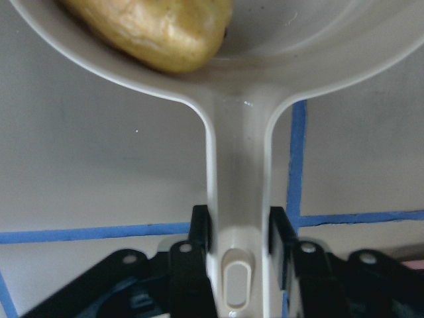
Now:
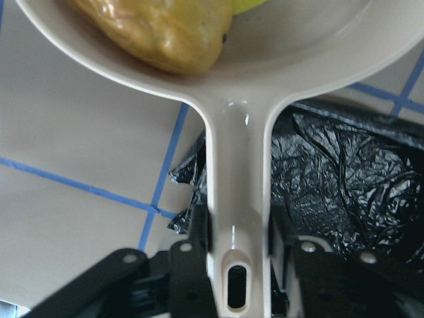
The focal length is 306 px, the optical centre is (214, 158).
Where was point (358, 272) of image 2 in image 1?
on the gripper
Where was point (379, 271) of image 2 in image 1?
on the gripper
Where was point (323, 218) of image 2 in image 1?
out of view
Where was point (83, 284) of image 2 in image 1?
on the gripper
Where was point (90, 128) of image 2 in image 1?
out of view
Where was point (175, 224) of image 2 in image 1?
out of view
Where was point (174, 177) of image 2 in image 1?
out of view
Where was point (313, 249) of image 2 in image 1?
on the gripper
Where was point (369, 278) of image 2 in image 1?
on the gripper
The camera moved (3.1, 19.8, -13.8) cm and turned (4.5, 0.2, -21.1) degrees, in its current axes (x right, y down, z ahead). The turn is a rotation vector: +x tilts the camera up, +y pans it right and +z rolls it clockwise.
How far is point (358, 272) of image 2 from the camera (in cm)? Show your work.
Same point in image 1: it moves with the camera, so can't triangulate
Depth by eye ≈ 10.1 cm
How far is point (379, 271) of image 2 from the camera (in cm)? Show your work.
Same point in image 1: it moves with the camera, so can't triangulate
Depth by eye ≈ 9.6 cm
